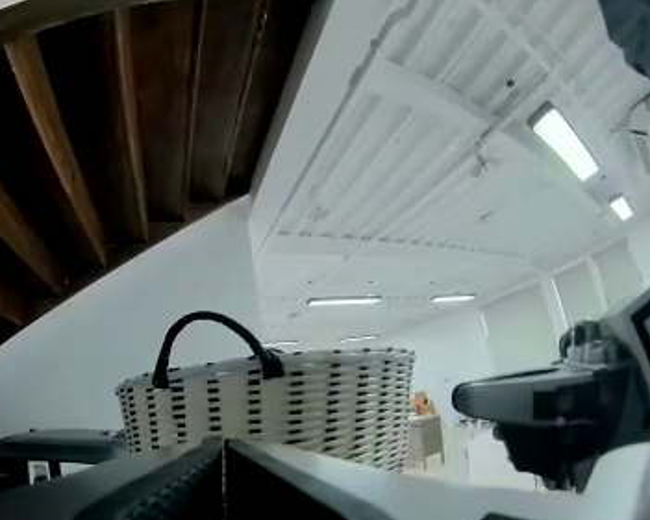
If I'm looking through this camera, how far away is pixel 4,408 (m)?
0.66
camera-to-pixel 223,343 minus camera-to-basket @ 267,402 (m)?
1.21
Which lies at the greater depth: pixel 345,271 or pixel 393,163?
pixel 345,271
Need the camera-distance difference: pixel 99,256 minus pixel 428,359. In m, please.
-4.85
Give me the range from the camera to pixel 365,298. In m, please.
4.43
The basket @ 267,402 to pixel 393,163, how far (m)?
2.16
